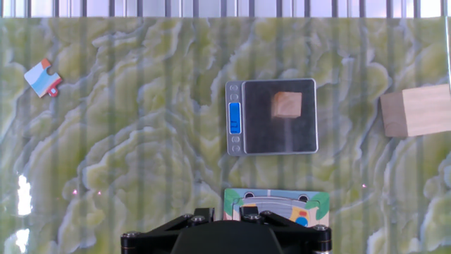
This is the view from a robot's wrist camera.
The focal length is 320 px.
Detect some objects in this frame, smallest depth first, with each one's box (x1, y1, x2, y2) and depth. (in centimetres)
wooden block: [381, 85, 451, 137]; 40.3 cm
wooden block: [272, 92, 302, 118]; 41.3 cm
digital kitchen scale: [226, 78, 318, 156]; 44.5 cm
colorful cartoon board: [223, 188, 329, 227]; 45.0 cm
colorful cartoon board: [24, 59, 62, 97]; 45.3 cm

